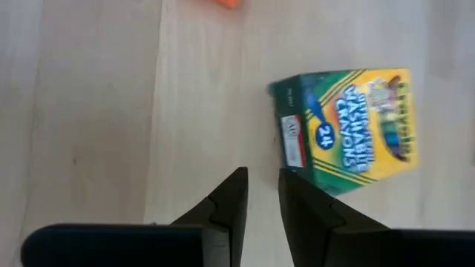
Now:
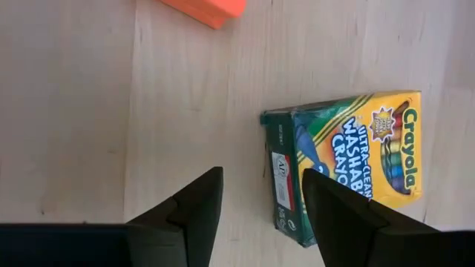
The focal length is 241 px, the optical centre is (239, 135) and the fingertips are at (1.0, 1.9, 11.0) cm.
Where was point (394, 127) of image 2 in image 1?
[389, 98]
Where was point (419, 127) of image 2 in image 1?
[412, 99]
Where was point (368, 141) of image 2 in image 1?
[367, 108]
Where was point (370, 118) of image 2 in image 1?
[367, 87]
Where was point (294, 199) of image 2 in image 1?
[305, 155]
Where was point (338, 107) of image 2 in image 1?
[339, 74]
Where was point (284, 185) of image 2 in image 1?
[295, 145]
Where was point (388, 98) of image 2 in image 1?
[381, 71]
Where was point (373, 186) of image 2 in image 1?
[375, 150]
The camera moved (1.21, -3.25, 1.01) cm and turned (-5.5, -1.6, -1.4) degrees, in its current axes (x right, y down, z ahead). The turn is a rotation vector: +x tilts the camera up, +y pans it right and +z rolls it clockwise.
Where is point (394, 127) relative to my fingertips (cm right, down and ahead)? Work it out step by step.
Match in image 1: (389, 98)
Lens distortion: small
With the camera's turn undone = (389, 98) rotated by (5.5, 1.6, 1.4) degrees = (403, 77)
Disparity in y = 77 - 127 = -50 px
Pixels from centre = 77 - 135 = -58 px
Depth = (focal length · move down - pixels from centre · move ahead) / disparity = (241 · (-3.25) - (-58) · 1.01) / (-50) = (-783.25 - (-58.58)) / (-50) = -724.67 / (-50) = 14.5 cm
Right of the camera = (x - centre x) · depth / focal length = (394 - 239) · 14.5 / 241 = 9.3 cm
Down from the camera = (y - centre y) · depth / focal length = (127 - 135) · 14.5 / 241 = -0.5 cm
Offset = (right, down, depth) - fingertips = (9.3, -0.5, 14.5) - (1.0, 1.9, 11.0) = (8.3, -2.4, 3.5) cm
If I closed now, would that point be between the fingertips? no
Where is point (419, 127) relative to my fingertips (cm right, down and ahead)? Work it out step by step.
Match in image 1: (412, 99)
Lens distortion: small
With the camera's turn undone = (412, 99) rotated by (5.5, 1.6, 1.4) degrees = (427, 78)
Disparity in y = 78 - 127 = -49 px
Pixels from centre = 78 - 135 = -57 px
Depth = (focal length · move down - pixels from centre · move ahead) / disparity = (241 · (-3.25) - (-57) · 1.01) / (-49) = (-783.25 - (-57.57)) / (-49) = -725.68 / (-49) = 14.8 cm
Right of the camera = (x - centre x) · depth / focal length = (419 - 239) · 14.8 / 241 = 11.1 cm
Down from the camera = (y - centre y) · depth / focal length = (127 - 135) · 14.8 / 241 = -0.5 cm
Offset = (right, down, depth) - fingertips = (11.1, -0.5, 14.8) - (1.0, 1.9, 11.0) = (10.1, -2.4, 3.8) cm
If I closed now, would that point be between the fingertips? no
